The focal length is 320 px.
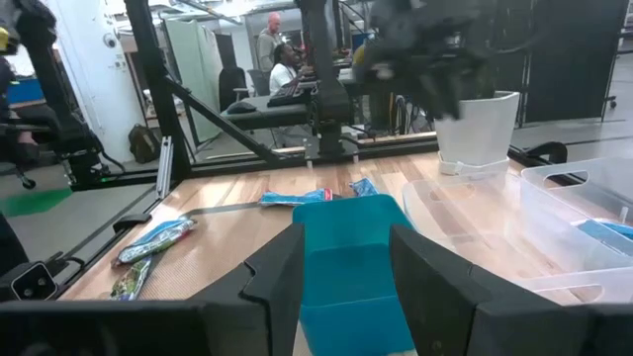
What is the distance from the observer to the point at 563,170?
1.295 ft

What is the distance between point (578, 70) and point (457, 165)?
3489 millimetres

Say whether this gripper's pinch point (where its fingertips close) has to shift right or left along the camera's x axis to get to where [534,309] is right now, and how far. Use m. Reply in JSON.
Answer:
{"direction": "right", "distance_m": 0.021}

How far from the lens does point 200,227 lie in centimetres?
53.0

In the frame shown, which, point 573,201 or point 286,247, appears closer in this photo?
point 286,247

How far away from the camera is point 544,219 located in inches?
13.80

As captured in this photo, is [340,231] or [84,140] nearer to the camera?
[340,231]

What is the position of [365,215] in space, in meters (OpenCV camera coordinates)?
(0.063, 0.046, 0.418)

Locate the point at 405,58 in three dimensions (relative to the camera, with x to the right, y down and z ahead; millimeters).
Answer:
(104, -143, 378)

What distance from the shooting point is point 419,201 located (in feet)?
1.713

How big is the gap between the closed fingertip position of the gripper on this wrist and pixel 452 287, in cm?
4.7

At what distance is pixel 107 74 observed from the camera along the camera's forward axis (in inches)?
123.42

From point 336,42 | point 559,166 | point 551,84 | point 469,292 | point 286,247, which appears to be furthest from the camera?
point 551,84

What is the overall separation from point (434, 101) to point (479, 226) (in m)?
0.184

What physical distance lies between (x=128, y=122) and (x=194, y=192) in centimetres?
320.1

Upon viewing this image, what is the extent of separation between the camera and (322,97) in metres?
0.696

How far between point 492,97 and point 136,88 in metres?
3.702

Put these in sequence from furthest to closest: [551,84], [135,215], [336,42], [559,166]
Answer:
[551,84] > [336,42] > [135,215] > [559,166]

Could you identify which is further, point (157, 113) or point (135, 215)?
point (157, 113)

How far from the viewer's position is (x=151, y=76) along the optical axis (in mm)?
673

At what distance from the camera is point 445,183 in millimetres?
567

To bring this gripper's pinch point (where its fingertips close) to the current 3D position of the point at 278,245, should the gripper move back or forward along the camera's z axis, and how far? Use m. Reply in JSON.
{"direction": "back", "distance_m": 0.023}

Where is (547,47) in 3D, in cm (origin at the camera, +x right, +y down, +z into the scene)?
(217.7, -124.2, 299.6)

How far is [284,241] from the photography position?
8.8 centimetres

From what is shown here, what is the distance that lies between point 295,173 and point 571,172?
19.35 inches

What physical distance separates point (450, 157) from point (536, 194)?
0.249 metres

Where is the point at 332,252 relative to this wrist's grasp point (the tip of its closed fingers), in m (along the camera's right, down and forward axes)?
(0.010, 0.078, 0.313)
